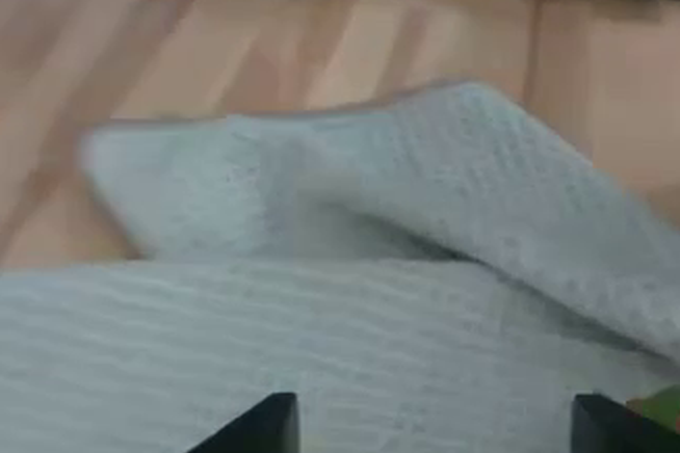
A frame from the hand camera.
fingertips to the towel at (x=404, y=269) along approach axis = 0.12 m.
